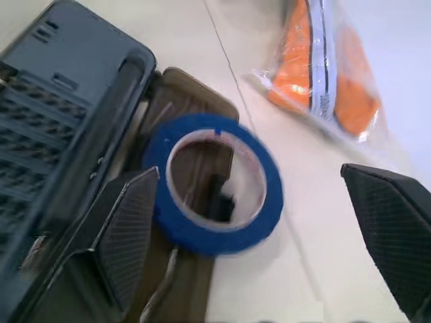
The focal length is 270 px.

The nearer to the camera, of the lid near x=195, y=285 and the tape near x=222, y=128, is the lid.
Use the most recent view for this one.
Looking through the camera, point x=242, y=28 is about 37.0 centimeters away.
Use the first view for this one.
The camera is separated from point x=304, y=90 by 30.4 centimeters.
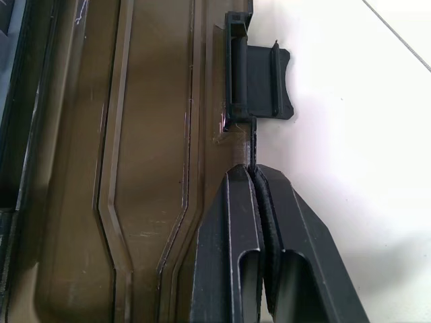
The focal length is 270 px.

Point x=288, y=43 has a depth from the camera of 13.7 centimeters.
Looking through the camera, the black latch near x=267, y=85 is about 11.5 centimeters away.
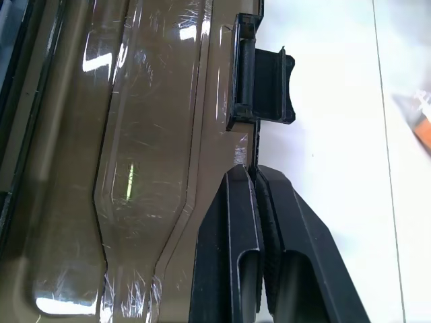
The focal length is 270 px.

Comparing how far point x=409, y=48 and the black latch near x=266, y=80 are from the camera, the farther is point x=409, y=48.
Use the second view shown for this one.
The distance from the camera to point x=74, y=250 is 8.7 centimeters.
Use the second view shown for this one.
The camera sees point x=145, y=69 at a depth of 11.3 centimeters.
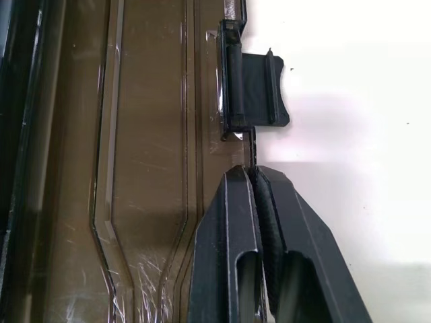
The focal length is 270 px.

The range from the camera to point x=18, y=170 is 9.2 centimeters.
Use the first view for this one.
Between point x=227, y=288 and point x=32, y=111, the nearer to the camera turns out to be point x=32, y=111.
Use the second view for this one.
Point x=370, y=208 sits 10.9 centimeters from the camera.
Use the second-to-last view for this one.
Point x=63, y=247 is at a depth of 10.1 centimeters.
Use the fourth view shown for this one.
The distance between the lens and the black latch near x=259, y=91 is 11.3 centimeters.
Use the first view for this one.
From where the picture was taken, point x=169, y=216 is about 16.7 centimeters away.
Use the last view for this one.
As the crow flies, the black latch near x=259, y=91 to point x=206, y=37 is 3.5 centimeters.
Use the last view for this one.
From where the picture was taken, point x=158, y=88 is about 11.0 centimeters away.
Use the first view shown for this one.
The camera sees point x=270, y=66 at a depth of 31.9 centimeters.
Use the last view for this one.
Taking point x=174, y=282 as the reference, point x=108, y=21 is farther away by 2.4 centimeters.
